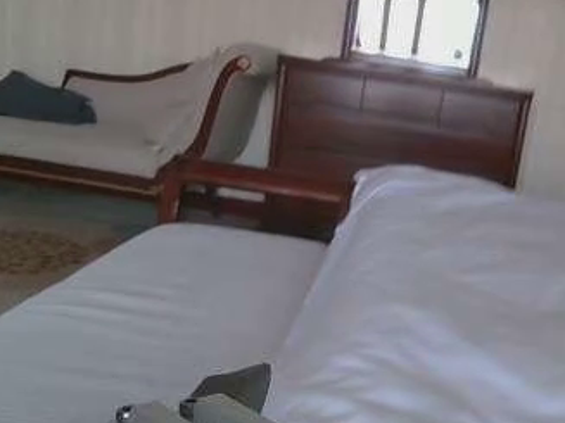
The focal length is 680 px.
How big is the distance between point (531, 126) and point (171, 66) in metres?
1.887

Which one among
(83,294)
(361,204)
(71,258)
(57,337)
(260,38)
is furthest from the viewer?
(260,38)

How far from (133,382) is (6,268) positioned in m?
1.841

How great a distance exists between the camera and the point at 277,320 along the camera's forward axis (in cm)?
109.8

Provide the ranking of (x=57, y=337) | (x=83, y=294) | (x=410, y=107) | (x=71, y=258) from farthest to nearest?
(x=410, y=107) > (x=71, y=258) > (x=83, y=294) > (x=57, y=337)

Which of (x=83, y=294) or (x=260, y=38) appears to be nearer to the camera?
(x=83, y=294)

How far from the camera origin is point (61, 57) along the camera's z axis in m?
3.771

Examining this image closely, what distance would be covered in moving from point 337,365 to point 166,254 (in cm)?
87.3

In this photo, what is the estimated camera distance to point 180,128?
3020 mm

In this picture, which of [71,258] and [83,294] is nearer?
[83,294]

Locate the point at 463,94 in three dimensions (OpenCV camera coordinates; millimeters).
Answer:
(813, -528, 2995)

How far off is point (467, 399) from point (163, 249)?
0.974 m

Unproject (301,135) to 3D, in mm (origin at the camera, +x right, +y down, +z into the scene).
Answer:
(93, -345, 3155)

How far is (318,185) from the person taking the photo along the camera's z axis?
1673 millimetres

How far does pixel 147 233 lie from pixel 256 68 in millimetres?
1532

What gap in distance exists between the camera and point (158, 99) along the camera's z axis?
140.60 inches

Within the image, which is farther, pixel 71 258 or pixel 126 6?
pixel 126 6

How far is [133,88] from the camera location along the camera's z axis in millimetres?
3614

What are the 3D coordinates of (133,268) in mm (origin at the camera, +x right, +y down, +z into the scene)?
(-262, 104, 1283)

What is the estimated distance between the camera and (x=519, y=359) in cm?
57.6

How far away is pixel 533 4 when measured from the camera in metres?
3.283

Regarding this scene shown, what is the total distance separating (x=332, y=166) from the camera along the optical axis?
10.394ft

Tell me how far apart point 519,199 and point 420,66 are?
2105 millimetres
